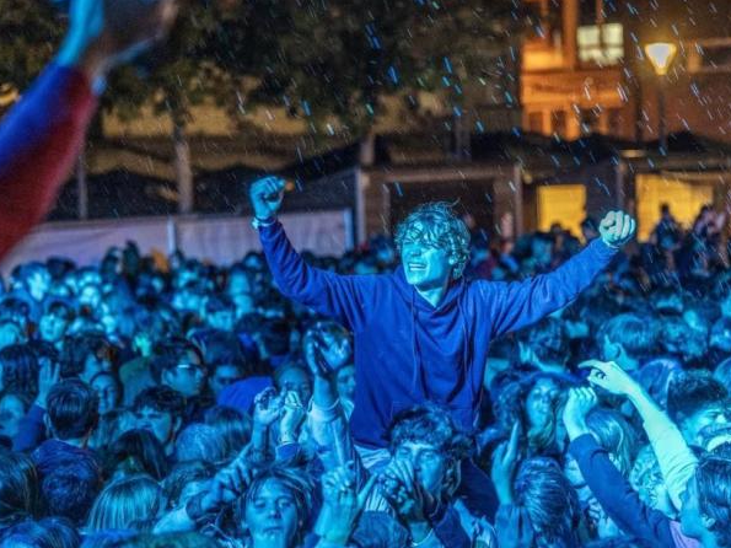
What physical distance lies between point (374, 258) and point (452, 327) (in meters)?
9.47

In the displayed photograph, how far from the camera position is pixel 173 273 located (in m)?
14.9

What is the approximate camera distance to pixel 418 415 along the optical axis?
394cm

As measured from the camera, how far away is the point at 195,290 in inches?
485

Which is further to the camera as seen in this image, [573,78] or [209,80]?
[573,78]

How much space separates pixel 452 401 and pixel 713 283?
5.44 metres

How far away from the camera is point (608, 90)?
39.0m

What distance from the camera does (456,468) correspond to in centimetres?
387

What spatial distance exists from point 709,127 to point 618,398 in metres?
34.5

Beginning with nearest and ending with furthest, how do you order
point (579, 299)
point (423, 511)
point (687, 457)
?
1. point (423, 511)
2. point (687, 457)
3. point (579, 299)

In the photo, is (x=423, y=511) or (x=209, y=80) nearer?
(x=423, y=511)

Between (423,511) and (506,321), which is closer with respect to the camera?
(423,511)

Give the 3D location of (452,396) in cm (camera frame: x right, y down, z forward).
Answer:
(31, 43, 516)

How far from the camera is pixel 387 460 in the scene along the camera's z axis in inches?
182

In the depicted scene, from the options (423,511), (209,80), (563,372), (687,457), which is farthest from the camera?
(209,80)

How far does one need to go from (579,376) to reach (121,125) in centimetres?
2206

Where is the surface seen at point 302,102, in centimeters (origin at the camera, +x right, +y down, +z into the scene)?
(-97, -266, 2243)

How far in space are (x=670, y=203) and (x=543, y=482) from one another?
2287 cm

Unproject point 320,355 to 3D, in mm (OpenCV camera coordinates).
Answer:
(-139, 250, 4432)

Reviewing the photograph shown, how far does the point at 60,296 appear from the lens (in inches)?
482

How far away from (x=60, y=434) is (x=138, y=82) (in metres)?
15.2

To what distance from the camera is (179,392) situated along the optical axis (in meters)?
6.39

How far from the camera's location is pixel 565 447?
5230mm
